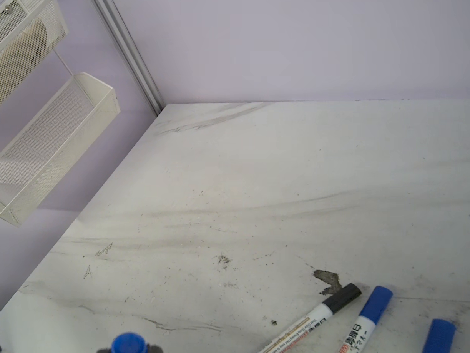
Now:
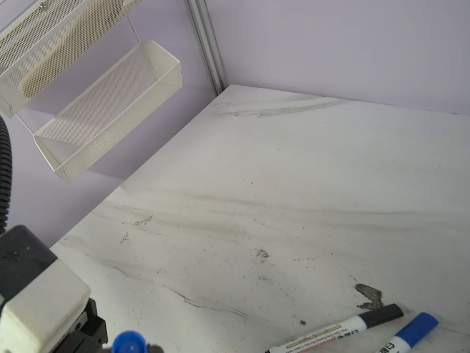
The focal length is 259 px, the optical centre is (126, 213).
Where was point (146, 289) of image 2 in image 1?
[116, 323]
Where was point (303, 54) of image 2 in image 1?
[223, 68]
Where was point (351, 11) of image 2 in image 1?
[254, 24]
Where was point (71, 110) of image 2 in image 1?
[11, 150]
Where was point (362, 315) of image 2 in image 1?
[326, 302]
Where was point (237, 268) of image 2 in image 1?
[202, 280]
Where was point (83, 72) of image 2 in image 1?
[18, 110]
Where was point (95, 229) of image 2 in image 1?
[56, 268]
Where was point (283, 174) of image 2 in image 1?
[228, 178]
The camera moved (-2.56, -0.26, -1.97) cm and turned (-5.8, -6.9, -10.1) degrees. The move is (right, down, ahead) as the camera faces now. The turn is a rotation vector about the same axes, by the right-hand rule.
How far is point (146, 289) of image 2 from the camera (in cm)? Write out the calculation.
In image 1: (116, 323)
Lens distortion: small, but non-square pixels can throw off triangulation
Depth ≈ 45.8 cm
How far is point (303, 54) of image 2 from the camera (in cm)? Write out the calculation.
In image 1: (223, 68)
Lens distortion: small, but non-square pixels can throw off triangulation
Depth ≈ 48.7 cm
